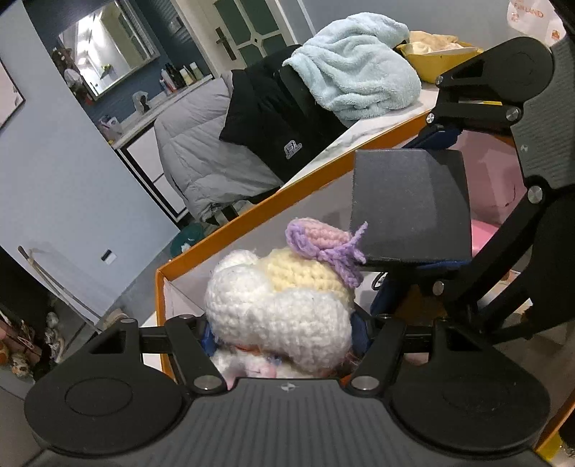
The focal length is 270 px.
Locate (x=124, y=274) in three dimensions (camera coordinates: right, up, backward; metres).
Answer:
(-1.058, -0.225, -1.512)

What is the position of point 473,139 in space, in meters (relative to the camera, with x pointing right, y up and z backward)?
(0.167, 0.091, -0.187)

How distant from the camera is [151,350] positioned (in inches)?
3.32

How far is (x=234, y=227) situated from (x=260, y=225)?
0.019 metres

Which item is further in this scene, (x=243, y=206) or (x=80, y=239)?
(x=80, y=239)

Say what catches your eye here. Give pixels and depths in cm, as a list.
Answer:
- light blue towel (359, 65): 42.1 cm
- orange-edged box (252, 212): 19.2 cm

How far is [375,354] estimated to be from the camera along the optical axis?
0.072 meters

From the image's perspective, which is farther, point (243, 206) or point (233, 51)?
point (233, 51)

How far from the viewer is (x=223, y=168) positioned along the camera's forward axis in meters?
0.690

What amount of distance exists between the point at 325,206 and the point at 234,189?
54.4cm

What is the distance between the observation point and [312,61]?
1.479ft

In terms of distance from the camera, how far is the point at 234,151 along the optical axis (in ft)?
2.196

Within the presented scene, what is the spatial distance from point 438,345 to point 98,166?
1633mm

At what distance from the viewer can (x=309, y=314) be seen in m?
0.092

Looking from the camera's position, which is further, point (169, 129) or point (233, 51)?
point (233, 51)

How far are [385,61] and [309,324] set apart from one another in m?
0.506

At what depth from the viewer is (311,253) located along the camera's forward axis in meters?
0.114

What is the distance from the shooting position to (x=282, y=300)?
97 mm
